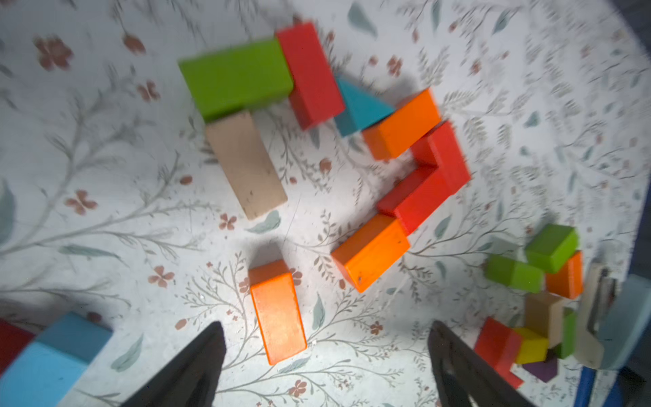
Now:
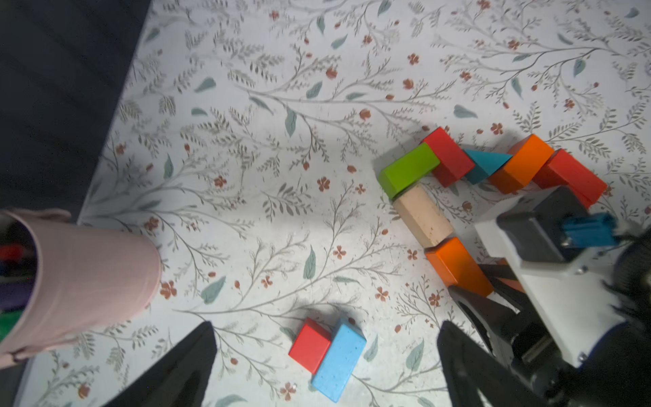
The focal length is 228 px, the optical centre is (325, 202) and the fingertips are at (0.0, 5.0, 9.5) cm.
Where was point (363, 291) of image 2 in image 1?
[126, 271]
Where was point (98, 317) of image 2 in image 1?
out of view
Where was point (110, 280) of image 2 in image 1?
out of view
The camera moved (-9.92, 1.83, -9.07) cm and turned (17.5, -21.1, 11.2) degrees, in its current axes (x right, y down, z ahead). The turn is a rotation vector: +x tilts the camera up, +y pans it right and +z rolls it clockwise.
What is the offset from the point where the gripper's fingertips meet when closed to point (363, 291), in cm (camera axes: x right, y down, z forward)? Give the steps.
Same point in image 1: (126, 271)
Lens distortion: small
Without the rotation = (126, 271) rotated by (-17.5, 21.1, -11.2) degrees = (245, 362)
Shift in x = 245 - 363 = -118 px
Pixels from centre = 245 - 325 = -80 px
Depth = (focal length * move right - pixels from centre * move ahead) / shift = (228 * (-9.92) - (-80) * (-9.07)) / (-118) = (-2261.76 - 725.6) / (-118) = -2987.36 / (-118) = 25.3 cm
Right of the camera: about 4.3 cm
Down from the camera: about 9.2 cm
Offset = (right, down, depth) - fingertips = (4.3, 9.2, 25.3) - (0.0, 5.0, 9.5) = (4.3, 4.2, 15.8) cm
Between the fingers? no
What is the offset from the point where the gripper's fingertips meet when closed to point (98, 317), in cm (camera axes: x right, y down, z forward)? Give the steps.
Same point in image 1: out of view, so can't triangulate
Depth: about 19.0 cm
Right of the camera: about -19.0 cm
Down from the camera: about 9.0 cm
Offset = (right, down, depth) - fingertips = (-19.0, 9.0, 19.0) - (0.0, 5.0, 9.5) = (-19.0, 4.0, 9.5) cm
Between the fingers? no
